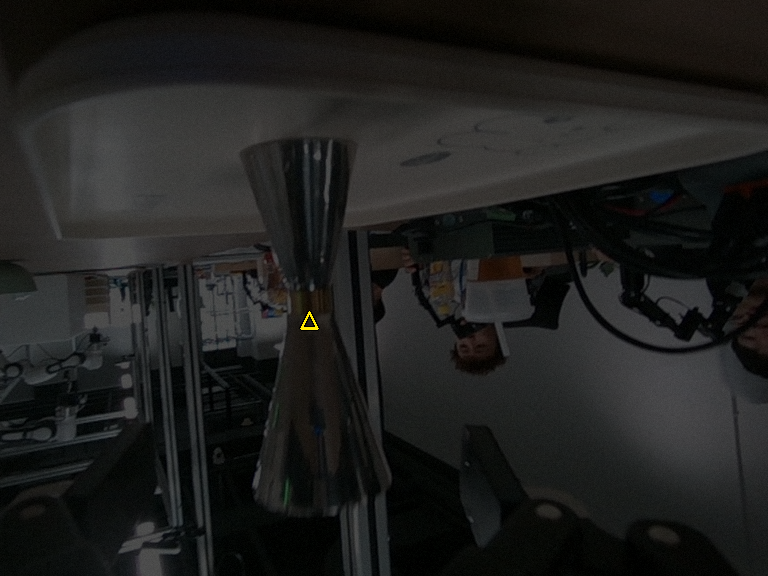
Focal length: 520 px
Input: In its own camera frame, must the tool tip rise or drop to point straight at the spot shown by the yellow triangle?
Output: Up.
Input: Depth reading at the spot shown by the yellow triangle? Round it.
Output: Approx. 17 cm.
